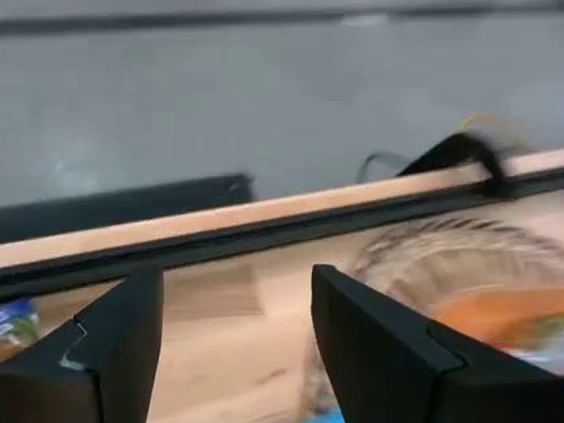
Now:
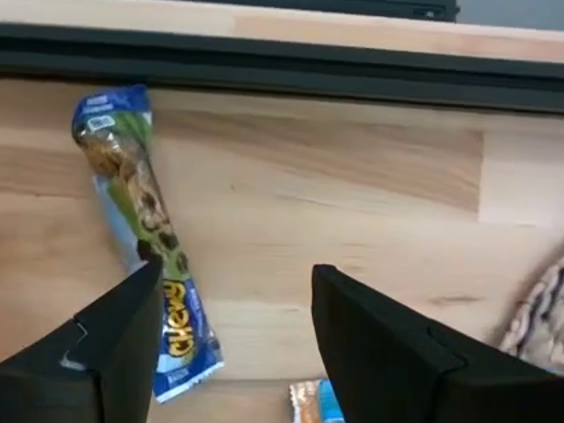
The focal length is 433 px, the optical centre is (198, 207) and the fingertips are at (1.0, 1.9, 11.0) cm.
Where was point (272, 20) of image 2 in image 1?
[109, 234]
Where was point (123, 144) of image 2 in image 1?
[21, 339]
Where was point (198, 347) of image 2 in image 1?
out of view
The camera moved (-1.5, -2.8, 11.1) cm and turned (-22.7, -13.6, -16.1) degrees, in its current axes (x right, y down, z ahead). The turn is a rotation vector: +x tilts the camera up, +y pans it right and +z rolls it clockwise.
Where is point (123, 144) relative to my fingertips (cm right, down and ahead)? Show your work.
In image 1: (21, 339)
Lens distortion: small
Corrected for the turn = (21, 339) rotated by (22.7, 13.6, 16.1) degrees = (131, 126)
Parallax in y = 126 − 144 = -18 px
Pixels from centre = 126 − 207 = -81 px
Depth = (focal length × move down − pixels from centre × move ahead) / parallax = (433 × (-2.8) − (-81) × 11.1) / (-18) = (-1212.4 − (-899.1)) / (-18) = -313.3 / (-18) = 17.4 cm
Right of the camera = (x − centre x) × depth / focal length = (123 − 198) × 17.4 / 433 = -3.0 cm
Down from the camera = (y − centre y) × depth / focal length = (144 − 207) × 17.4 / 433 = -2.5 cm
Offset = (right, down, depth) − fingertips = (-3.0, -2.5, 17.4) − (1.0, 1.9, 11.0) = (-4.0, -4.4, 6.4) cm
Between the fingers? no
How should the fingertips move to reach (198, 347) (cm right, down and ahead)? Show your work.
In image 1: out of view, so can't triangulate
Estimated depth ≈ 18.1 cm
Right of the camera = (x − centre x) × depth / focal length = (198 − 198) × 18.1 / 433 = 0.0 cm
Down from the camera = (y − centre y) × depth / focal length = (347 − 207) × 18.1 / 433 = 5.9 cm
Offset = (right, down, depth) − fingertips = (0.0, 5.9, 18.1) − (1.0, 1.9, 11.0) = (-1.0, 4.0, 7.1) cm
Between the fingers? no
